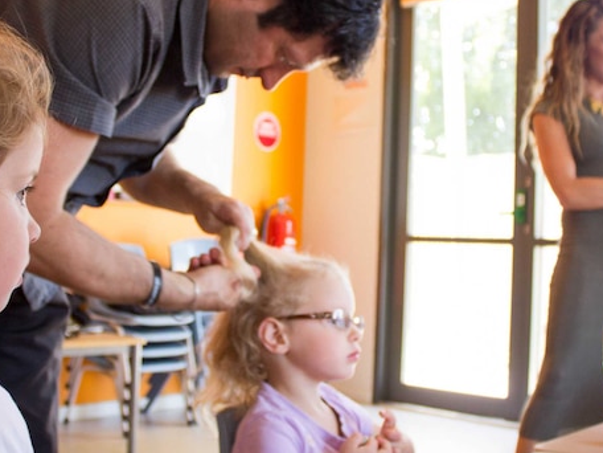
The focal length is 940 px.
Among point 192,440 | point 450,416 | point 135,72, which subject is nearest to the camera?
point 135,72

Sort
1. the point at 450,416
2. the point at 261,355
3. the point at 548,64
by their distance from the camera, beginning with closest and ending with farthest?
the point at 261,355
the point at 548,64
the point at 450,416

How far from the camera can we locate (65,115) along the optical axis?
1.42 m

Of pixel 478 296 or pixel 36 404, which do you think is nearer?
pixel 36 404

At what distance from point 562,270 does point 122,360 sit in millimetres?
2260

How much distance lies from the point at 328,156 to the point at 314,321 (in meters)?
4.31

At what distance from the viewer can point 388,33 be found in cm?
573

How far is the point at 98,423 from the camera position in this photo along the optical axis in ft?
15.8

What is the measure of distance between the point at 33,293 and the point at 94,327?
2850 mm

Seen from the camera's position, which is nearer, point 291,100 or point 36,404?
point 36,404

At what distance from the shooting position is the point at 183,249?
17.0 ft

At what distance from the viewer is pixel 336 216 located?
6.03 metres

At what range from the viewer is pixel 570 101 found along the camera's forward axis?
2.78 m

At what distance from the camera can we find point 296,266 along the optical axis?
190 cm

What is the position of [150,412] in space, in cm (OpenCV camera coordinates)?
(-83, 101, 509)

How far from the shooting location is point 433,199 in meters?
5.73

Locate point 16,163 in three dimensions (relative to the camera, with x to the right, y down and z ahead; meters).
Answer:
(-0.26, -0.06, 0.85)

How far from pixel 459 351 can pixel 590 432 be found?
3915 mm

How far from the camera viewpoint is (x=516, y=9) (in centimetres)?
536

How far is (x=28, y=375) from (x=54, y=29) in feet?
2.19

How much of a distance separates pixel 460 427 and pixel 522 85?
6.25 feet

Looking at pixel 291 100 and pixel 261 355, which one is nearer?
pixel 261 355

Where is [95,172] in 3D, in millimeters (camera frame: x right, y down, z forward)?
(-393, -102, 1772)
